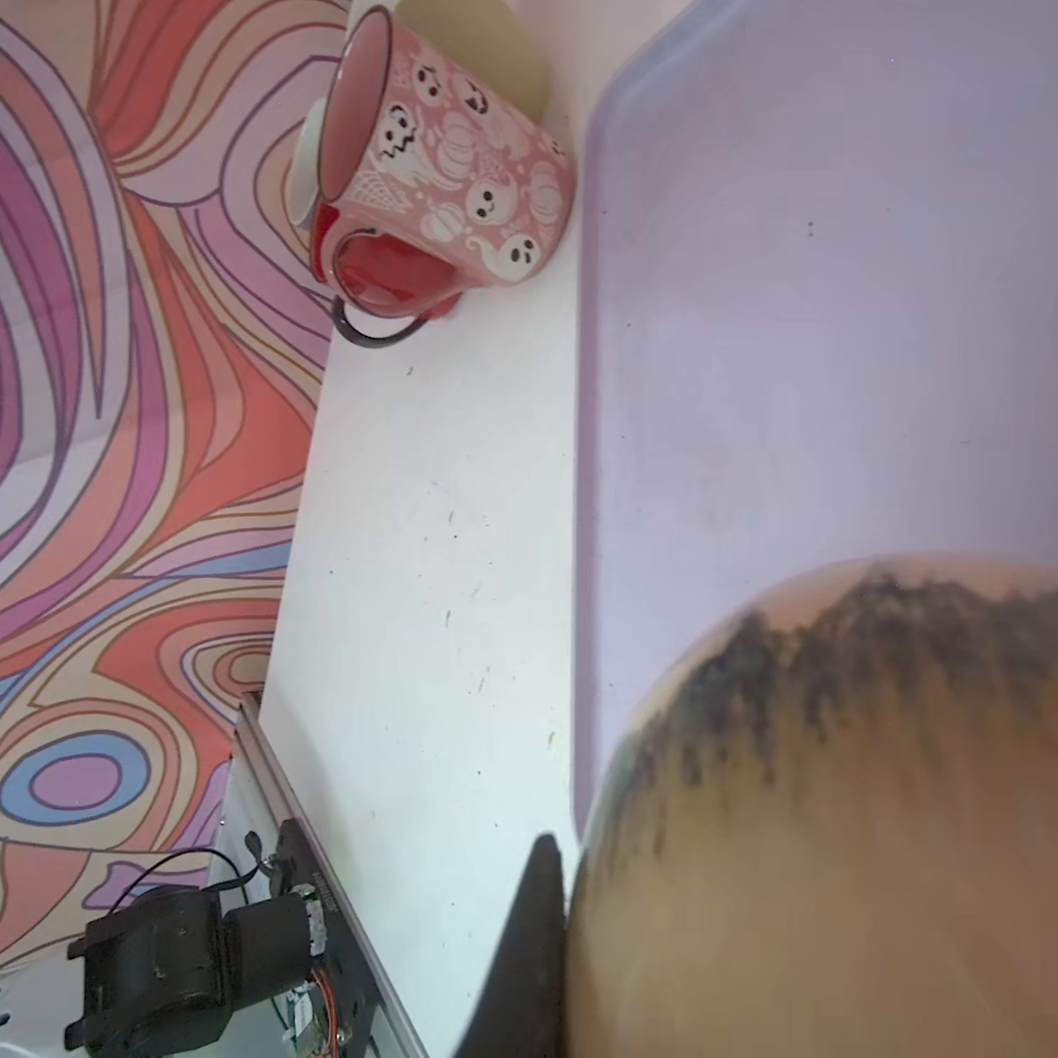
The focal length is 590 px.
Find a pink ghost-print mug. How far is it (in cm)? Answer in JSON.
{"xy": [444, 174], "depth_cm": 29.4}
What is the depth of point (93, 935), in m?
0.38
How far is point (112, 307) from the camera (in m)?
0.55
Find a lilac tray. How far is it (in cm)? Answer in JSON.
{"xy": [1026, 277], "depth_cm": 17.8}
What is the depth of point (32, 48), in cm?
48.0
